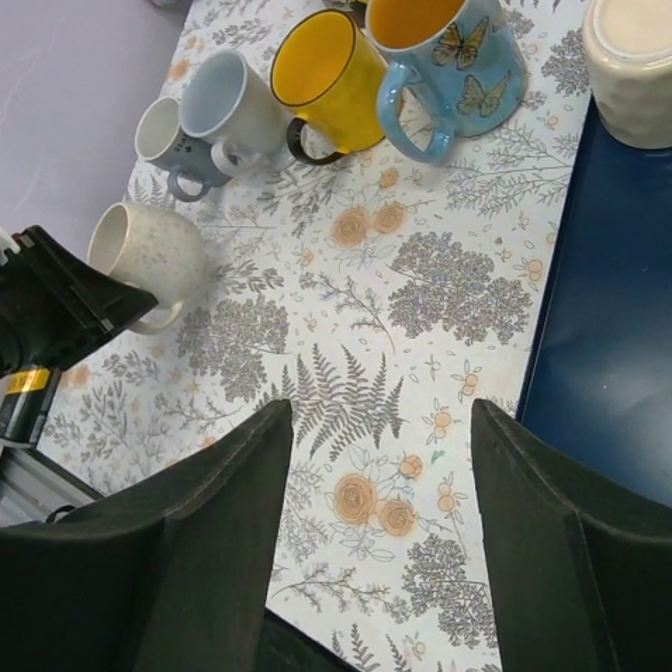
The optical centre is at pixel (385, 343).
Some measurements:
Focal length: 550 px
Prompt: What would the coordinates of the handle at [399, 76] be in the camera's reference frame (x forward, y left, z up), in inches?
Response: 14.7, -0.4, 7.2

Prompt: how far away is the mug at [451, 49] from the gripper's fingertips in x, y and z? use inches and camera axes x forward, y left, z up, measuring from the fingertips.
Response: 8.3, -1.8, 8.4

